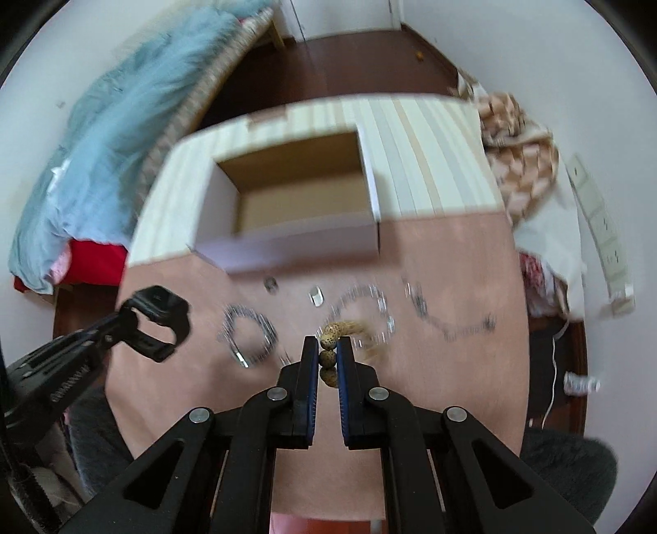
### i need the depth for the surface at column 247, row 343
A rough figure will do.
Roughly 25 cm from the viewpoint.

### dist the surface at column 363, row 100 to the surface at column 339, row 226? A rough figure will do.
~30 cm

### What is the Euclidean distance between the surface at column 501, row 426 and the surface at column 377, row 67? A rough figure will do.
approx 168 cm

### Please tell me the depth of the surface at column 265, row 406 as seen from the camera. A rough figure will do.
About 7 cm from the camera.

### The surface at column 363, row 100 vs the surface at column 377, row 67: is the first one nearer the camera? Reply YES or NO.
YES

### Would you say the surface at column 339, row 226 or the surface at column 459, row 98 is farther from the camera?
The surface at column 459, row 98.

